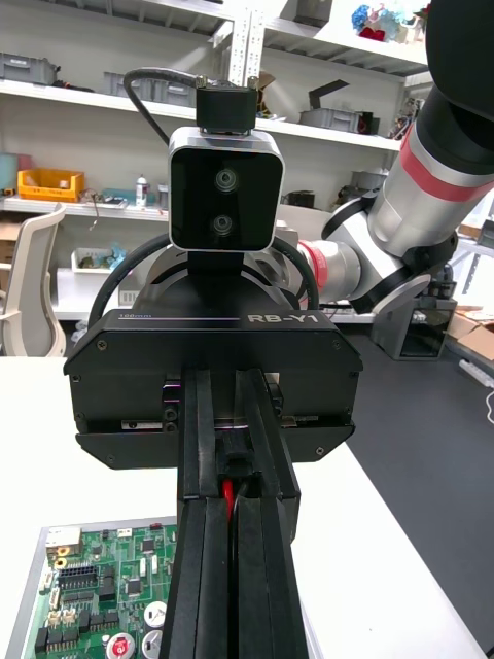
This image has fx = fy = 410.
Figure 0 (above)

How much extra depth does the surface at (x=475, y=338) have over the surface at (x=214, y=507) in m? ~2.81 meters
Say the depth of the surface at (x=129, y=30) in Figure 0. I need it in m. ~2.40 meters
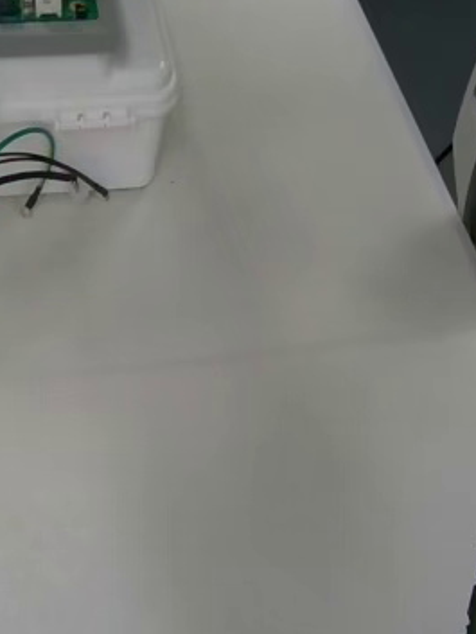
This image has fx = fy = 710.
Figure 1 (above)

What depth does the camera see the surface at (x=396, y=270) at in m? ~0.52 meters
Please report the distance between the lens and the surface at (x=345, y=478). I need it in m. ~0.44 meters
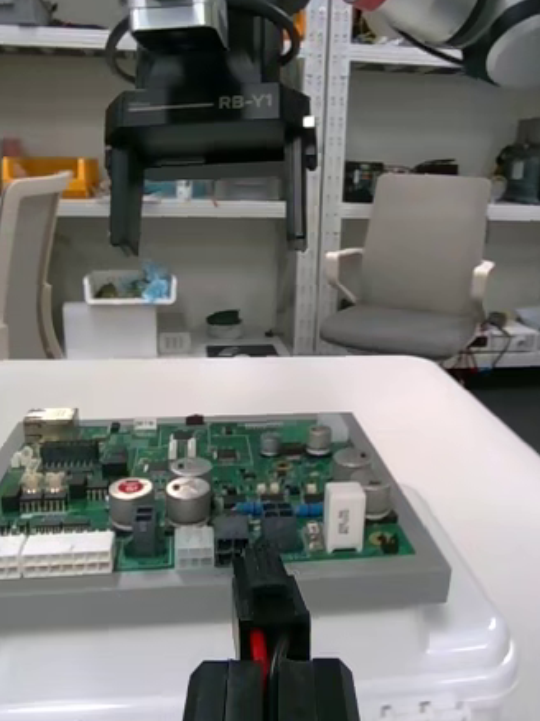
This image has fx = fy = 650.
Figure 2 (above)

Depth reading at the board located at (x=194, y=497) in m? ~0.26 meters
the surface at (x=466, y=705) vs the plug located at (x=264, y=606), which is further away the surface at (x=466, y=705)
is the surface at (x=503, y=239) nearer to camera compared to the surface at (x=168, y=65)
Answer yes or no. no
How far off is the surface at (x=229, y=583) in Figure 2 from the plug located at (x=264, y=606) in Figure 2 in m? ~0.12 meters
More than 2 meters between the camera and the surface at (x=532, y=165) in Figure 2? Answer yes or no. yes
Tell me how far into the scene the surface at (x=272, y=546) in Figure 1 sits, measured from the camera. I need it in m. ~0.41 meters
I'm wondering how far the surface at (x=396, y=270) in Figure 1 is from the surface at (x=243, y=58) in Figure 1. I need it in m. ~0.24 meters
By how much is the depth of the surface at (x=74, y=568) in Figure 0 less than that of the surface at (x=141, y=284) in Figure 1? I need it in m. 0.16 meters
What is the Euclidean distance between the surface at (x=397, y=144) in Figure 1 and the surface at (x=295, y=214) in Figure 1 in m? ~0.13 meters
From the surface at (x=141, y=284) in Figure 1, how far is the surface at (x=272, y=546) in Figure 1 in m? ~0.19 meters
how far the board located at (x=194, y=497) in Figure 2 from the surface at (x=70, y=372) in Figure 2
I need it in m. ~0.72 meters
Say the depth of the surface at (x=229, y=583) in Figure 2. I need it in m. ~0.23 meters
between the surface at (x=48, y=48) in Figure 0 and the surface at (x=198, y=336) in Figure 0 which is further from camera the surface at (x=48, y=48) in Figure 0
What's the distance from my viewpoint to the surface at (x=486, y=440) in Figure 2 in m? ~0.75 meters
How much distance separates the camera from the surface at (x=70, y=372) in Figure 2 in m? ~0.94 meters
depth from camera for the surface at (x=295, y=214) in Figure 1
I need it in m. ~0.53 meters
